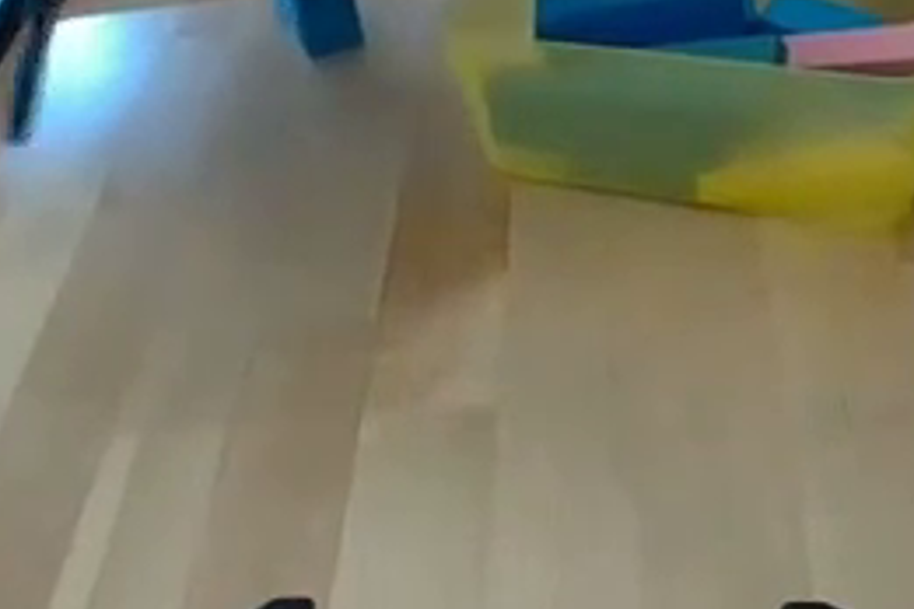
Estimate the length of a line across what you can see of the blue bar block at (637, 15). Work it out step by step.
True span ~ 8.4 cm
Opposite edges: (537, 15), (754, 15)
Apparent span = 754 - 537 = 217 px
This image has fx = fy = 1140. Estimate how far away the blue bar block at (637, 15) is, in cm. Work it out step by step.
Distance from the camera = focal length * true span / apparent span = 1140 * 8.4 / 217 = 44.1 cm
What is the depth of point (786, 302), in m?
0.39
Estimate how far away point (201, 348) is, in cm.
42.9
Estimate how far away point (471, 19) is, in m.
0.46
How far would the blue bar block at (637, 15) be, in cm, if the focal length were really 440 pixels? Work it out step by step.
Distance from the camera = focal length * true span / apparent span = 440 * 8.4 / 217 = 17.0 cm
